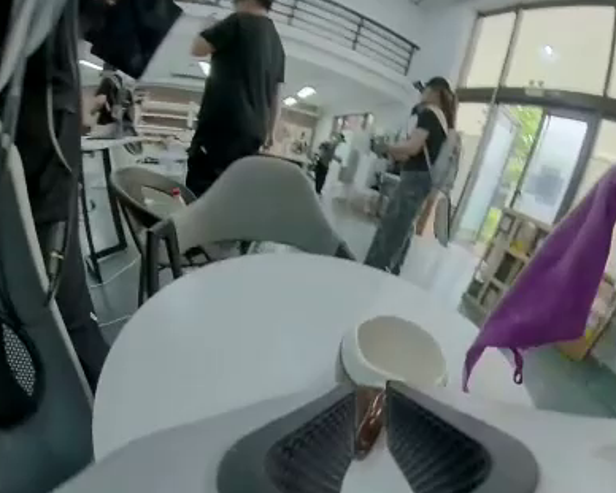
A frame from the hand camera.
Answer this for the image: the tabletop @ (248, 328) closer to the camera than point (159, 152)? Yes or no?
yes
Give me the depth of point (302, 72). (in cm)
I'd say 408.7 cm.
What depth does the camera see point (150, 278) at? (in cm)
About 58.1 cm from the camera.
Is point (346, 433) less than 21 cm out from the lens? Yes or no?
yes
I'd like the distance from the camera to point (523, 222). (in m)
I'd estimate 1.800 m.
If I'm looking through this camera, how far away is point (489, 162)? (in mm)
3243 mm, roughly.
